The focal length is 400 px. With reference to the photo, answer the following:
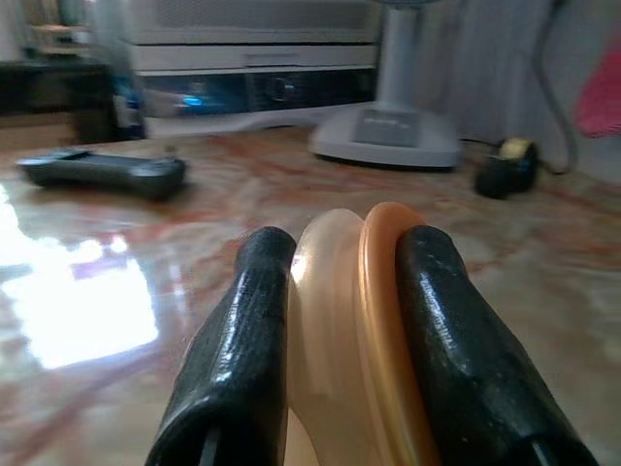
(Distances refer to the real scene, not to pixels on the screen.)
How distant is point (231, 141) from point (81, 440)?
1.878ft

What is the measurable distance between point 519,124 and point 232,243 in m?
0.603

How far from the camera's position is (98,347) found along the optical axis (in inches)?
10.41

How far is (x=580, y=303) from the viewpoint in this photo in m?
0.319

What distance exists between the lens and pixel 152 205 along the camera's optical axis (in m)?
0.456

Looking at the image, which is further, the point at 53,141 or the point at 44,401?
the point at 53,141

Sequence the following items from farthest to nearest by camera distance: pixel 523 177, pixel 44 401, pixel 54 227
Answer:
pixel 523 177, pixel 54 227, pixel 44 401

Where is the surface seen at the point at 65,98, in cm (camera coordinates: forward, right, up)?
(82.5, -52.8, 28.8)

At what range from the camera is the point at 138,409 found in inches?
8.85

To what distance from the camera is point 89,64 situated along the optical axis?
2.692 feet

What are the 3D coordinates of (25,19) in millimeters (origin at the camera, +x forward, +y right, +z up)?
(808, -599, 445)

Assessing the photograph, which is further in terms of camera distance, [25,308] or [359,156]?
[359,156]

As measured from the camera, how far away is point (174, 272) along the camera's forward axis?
342 mm

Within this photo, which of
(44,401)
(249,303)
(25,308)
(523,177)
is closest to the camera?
(249,303)

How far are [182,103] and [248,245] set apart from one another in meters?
0.814

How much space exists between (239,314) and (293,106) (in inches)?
34.22

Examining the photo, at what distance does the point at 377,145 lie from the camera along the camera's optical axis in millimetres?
577

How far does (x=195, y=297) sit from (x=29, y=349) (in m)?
0.113

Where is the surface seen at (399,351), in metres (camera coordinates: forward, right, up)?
(0.068, 0.015, -0.021)

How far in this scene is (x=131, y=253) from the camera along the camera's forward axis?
36.6 cm

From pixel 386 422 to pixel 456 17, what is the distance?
897 mm

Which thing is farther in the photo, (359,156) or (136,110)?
(136,110)

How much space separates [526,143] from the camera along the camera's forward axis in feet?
1.712
